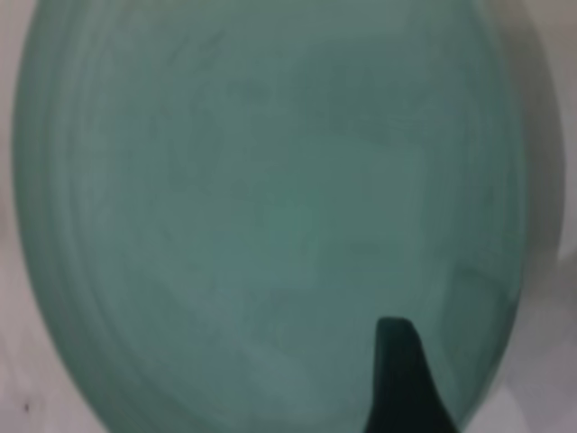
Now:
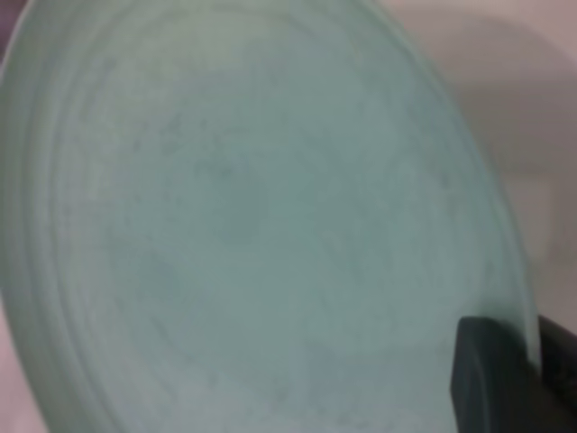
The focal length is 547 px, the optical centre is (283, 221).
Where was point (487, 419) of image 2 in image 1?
on the gripper
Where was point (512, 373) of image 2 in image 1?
on the gripper
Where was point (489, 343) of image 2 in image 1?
on the gripper
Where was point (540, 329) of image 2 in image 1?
on the gripper
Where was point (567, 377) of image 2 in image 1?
on the gripper
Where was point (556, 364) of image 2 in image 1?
on the gripper
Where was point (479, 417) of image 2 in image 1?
on the gripper
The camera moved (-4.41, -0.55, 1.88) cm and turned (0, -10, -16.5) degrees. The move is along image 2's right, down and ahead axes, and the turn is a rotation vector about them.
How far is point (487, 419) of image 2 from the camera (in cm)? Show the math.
Match in image 1: it moves with the camera, so can't triangulate
Depth by eye: about 8.6 cm
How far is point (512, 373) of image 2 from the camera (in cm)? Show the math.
Match in image 1: it moves with the camera, so can't triangulate
Depth by eye: about 9.9 cm
